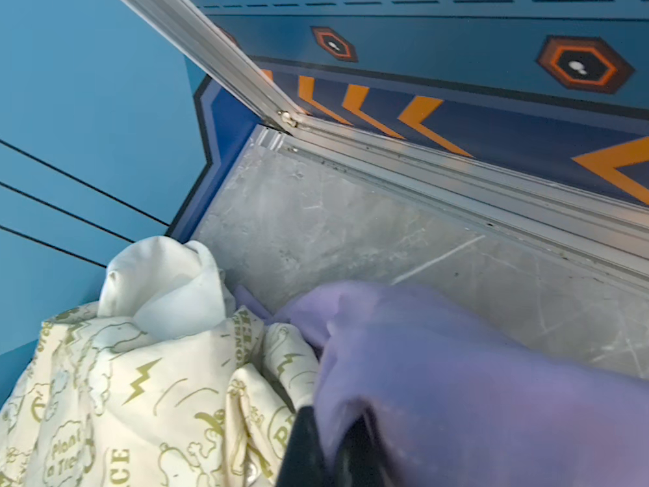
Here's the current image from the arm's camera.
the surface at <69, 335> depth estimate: 0.343 meters
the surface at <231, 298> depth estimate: 0.365 meters
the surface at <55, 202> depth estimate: 0.477 meters
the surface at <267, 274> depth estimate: 0.452 meters
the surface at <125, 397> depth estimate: 0.275 meters
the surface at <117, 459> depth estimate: 0.269 meters
